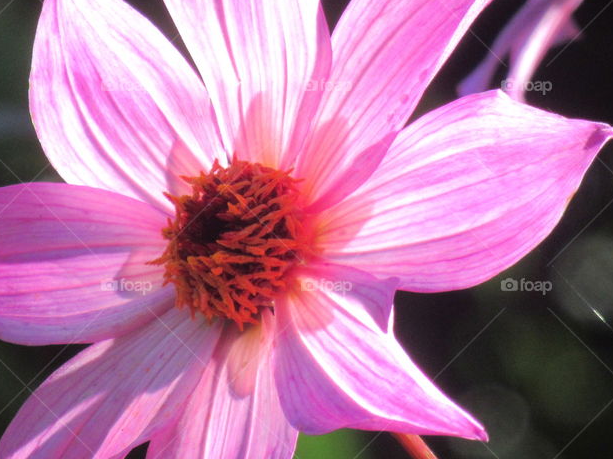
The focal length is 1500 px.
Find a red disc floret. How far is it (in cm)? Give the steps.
Pixel: (234, 241)
Opposite edges: (204, 315), (264, 167)
Apparent span = sqrt((264 - 204)**2 + (315 - 167)**2) = 160 px
Physical span ~ 1.9 cm
Depth = focal length * physical span / apparent span = 1500 * 1.9 / 160 = 17.8 cm
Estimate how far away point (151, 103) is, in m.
0.182
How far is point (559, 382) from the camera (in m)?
0.215
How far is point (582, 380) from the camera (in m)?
0.215
